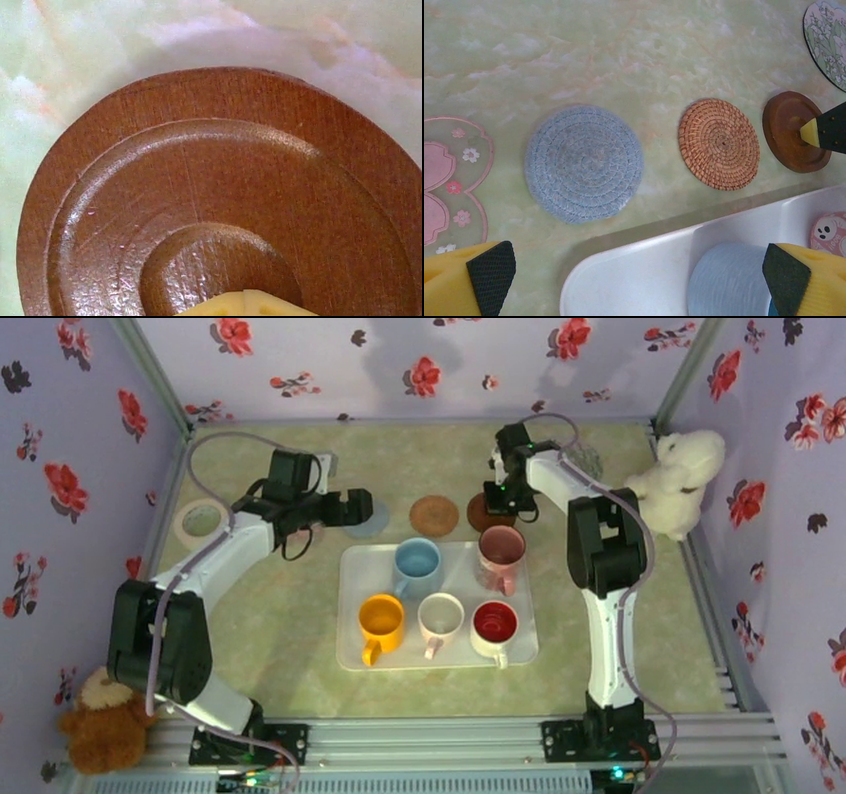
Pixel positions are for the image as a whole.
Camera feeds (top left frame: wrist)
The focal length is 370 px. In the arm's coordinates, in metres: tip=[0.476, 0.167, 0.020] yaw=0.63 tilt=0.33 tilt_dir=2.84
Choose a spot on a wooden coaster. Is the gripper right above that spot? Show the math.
Wooden coaster: at (215, 193)
Spot straight below the gripper: (247, 299)
Gap right in the image ~ -0.004 m
Gap up in the image ~ 0.032 m
Image right, in the arm's axes = (cos(yaw), sin(yaw)) = (cos(0.63), sin(0.63)) = (0.808, 0.589)
Image up, in the arm's axes = (-sin(yaw), cos(yaw)) = (-0.589, 0.808)
Move = gap right * image right + gap up * image up = -0.004 * (0.808, 0.589) + 0.032 * (-0.589, 0.808) = (-0.022, 0.024) m
Target = tip + move = (0.476, 0.167) + (-0.022, 0.024) = (0.454, 0.191) m
Distance to move = sqrt((-0.022)**2 + 0.024**2) = 0.033 m
Lined up (within 0.02 m)? 0.033 >= 0.02, so no
